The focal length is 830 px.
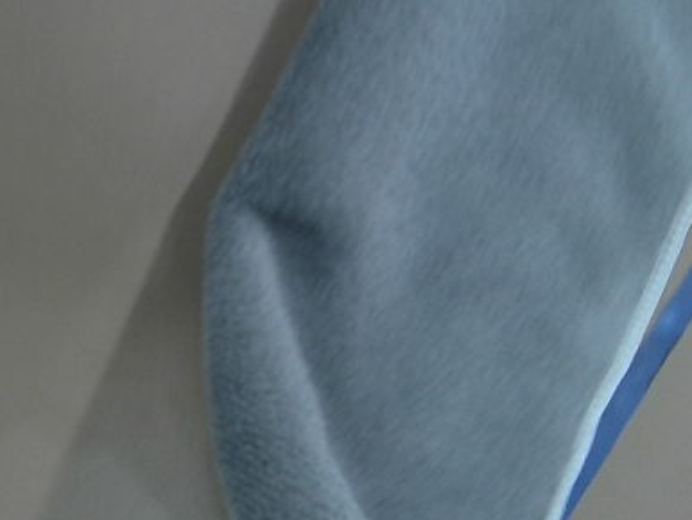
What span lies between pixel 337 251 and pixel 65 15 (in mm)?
83

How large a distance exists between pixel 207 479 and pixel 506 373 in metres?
0.083

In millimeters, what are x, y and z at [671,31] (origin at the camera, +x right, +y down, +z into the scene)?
(87, -61, 233)

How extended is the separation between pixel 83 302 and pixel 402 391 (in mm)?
83

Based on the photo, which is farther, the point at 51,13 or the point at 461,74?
the point at 461,74

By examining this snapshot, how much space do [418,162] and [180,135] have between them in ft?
0.193

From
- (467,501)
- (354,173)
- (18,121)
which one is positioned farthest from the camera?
(467,501)

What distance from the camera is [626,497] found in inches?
9.66

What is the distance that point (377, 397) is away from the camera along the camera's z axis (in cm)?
21.1

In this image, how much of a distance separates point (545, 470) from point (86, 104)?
0.154 metres

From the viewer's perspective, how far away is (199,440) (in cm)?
20.1

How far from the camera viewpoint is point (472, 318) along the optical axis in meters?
0.220

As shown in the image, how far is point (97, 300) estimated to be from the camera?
0.622ft

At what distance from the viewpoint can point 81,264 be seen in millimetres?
188

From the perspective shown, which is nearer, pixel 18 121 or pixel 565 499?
pixel 18 121

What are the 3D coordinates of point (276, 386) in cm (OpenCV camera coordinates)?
(-1.6, 2.9, 19.1)

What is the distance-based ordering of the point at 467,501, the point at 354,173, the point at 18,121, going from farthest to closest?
1. the point at 467,501
2. the point at 354,173
3. the point at 18,121

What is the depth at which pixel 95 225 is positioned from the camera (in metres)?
0.188

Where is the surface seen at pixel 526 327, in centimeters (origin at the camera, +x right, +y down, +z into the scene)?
(4.8, 1.8, 22.6)

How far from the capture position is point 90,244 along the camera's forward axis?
188 mm

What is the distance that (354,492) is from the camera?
0.210 metres

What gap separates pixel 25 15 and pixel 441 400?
137mm

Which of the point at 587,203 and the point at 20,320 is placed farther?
the point at 587,203
